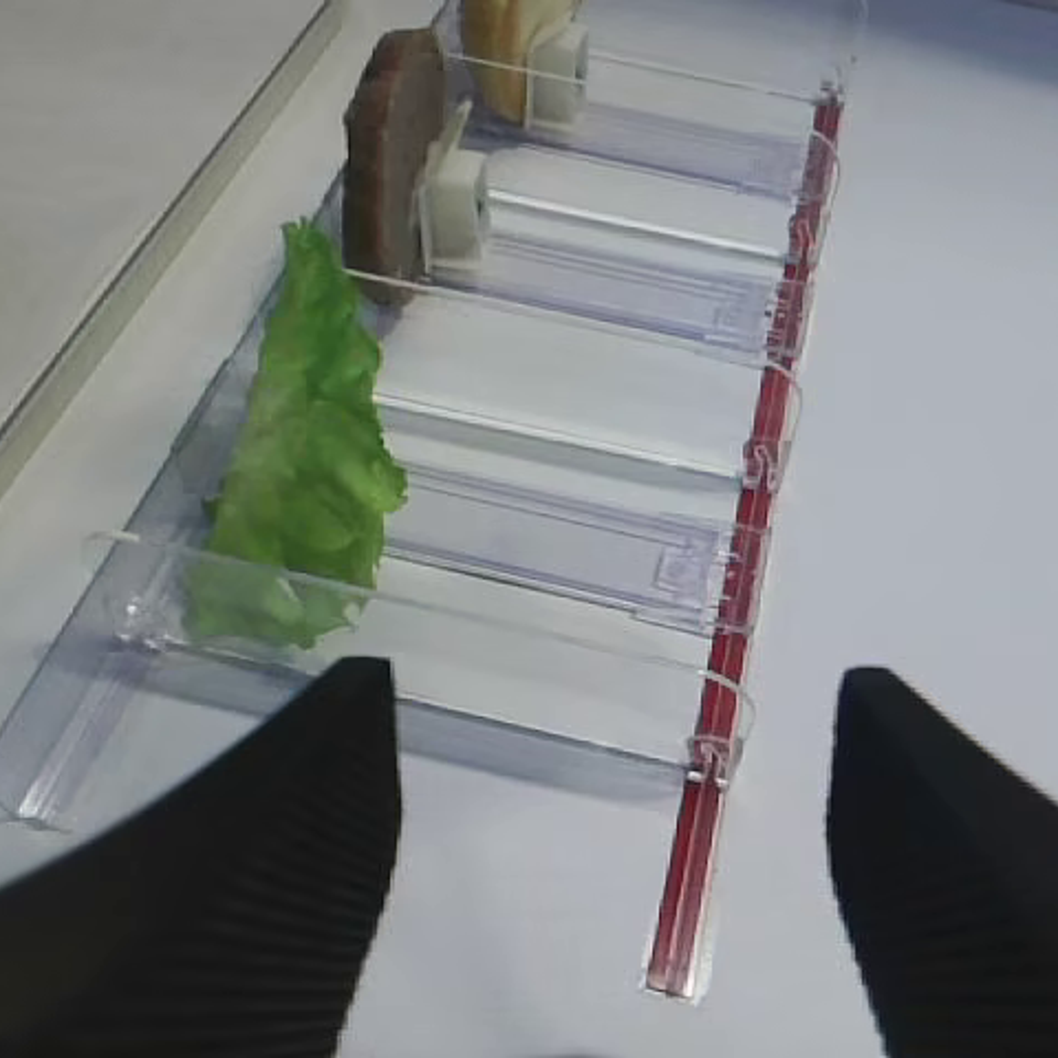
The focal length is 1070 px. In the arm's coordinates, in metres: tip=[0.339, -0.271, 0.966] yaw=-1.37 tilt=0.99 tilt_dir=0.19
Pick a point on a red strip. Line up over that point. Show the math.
Red strip: pixel (675, 953)
Going straight down, the gripper lands at: (609, 1007)
Error right in the image: about 0.017 m
Error up in the image: about 0.013 m
Image right, in the arm's axes = (cos(yaw), sin(yaw)) = (cos(-1.37), sin(-1.37)) = (0.199, -0.980)
Image up, in the arm's axes = (-sin(yaw), cos(yaw)) = (0.980, 0.199)
Move = error right * image right + error up * image up = 0.017 * (0.199, -0.980) + 0.013 * (0.980, 0.199) = (0.016, -0.014) m
Target = tip + move = (0.339, -0.271) + (0.016, -0.014) = (0.355, -0.285) m
Distance to move = sqrt(0.016^2 + (-0.014)^2) = 0.021 m
Lined up already (within 0.02 m)? 0.021 >= 0.02, so no
